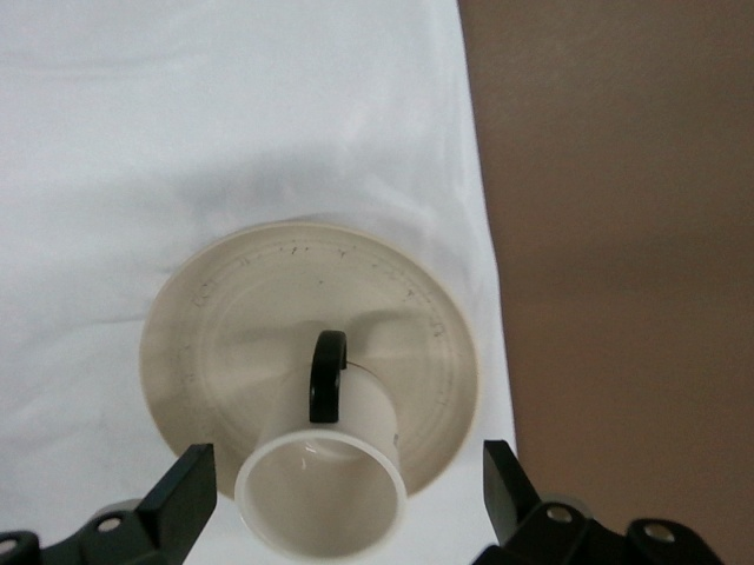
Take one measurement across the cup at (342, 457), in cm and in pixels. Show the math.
Physical span ~ 8.5 cm
Edges: (267, 421), (405, 488)
Span in pixels = sqrt((405 - 267)**2 + (488 - 421)**2) = 153 px
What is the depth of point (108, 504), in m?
0.365
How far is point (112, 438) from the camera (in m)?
0.345
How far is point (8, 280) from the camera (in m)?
0.307
